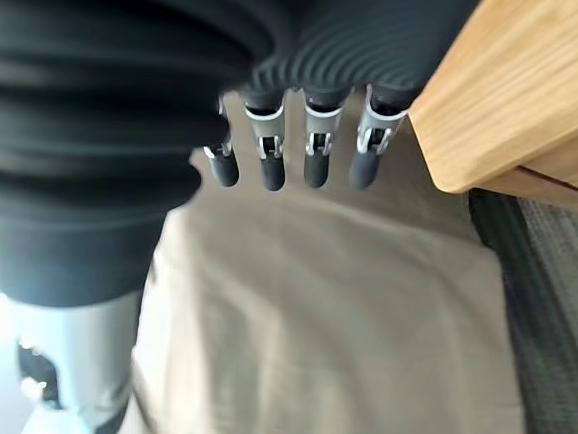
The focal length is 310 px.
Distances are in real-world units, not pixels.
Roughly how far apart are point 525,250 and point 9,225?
779 millimetres

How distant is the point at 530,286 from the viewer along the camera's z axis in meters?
0.625

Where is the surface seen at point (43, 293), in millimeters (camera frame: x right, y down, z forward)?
(-45, 14, 55)

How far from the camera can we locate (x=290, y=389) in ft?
1.045

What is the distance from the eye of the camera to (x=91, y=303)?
0.059m

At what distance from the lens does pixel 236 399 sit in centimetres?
30.1

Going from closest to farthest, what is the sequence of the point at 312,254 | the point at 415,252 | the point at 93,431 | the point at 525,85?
the point at 93,431, the point at 525,85, the point at 312,254, the point at 415,252

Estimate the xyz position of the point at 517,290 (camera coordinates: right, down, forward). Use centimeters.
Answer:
(44.5, 14.5, 64.0)

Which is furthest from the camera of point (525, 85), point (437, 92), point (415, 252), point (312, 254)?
point (415, 252)

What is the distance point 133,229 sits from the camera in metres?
0.060

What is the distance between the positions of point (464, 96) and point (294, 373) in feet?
1.083

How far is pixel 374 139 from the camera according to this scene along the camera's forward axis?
0.141 m

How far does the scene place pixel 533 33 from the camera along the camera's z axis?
283mm

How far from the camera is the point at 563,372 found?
0.568 meters

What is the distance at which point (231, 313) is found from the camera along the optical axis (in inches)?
13.36

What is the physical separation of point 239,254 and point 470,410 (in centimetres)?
35.7

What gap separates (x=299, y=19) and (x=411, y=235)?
0.478 meters

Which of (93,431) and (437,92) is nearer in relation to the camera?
(93,431)

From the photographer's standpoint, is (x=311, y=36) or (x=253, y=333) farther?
(x=253, y=333)

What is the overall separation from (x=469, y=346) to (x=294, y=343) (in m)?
0.276

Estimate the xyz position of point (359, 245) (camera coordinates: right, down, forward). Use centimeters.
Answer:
(9.8, 4.1, 44.7)

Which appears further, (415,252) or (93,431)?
(415,252)

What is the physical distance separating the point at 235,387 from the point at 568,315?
610mm
